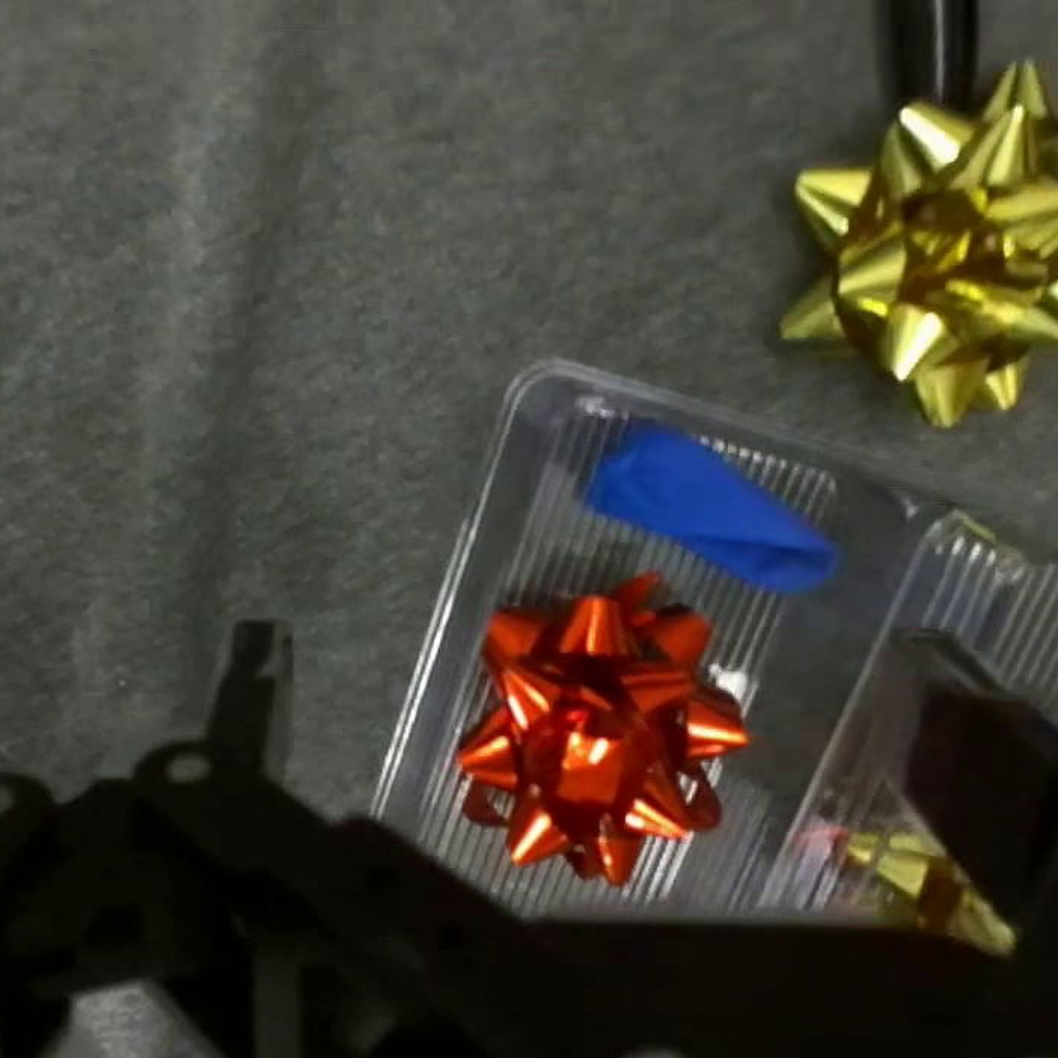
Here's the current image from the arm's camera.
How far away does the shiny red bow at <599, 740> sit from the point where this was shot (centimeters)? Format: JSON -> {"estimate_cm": 23.4}
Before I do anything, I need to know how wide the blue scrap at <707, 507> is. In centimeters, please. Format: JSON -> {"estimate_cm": 2.2}
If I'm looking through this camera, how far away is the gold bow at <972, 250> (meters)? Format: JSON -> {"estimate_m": 0.221}
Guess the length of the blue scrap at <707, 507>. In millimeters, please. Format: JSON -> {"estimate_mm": 59}
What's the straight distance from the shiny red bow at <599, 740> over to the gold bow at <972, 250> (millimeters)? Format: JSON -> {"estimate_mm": 124}
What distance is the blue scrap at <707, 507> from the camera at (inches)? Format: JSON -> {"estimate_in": 9.4}
